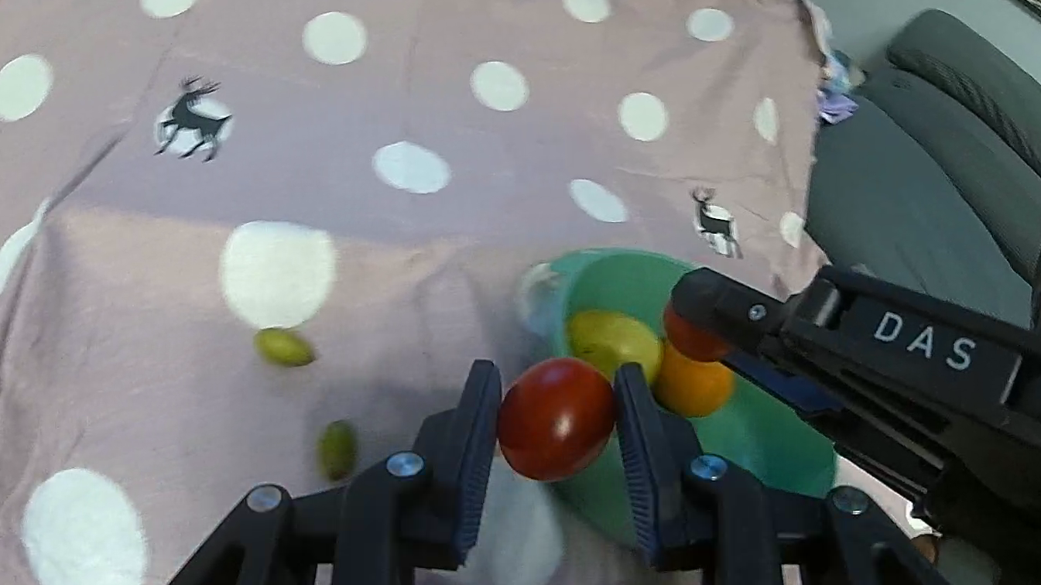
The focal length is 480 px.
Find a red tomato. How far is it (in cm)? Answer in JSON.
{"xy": [555, 422], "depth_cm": 10.8}
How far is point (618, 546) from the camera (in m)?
0.20
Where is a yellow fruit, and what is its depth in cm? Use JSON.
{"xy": [607, 339], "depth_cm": 27.8}
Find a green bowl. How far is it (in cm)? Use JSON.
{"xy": [757, 433], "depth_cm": 30.6}
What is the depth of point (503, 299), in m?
0.30
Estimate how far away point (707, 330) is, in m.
0.14
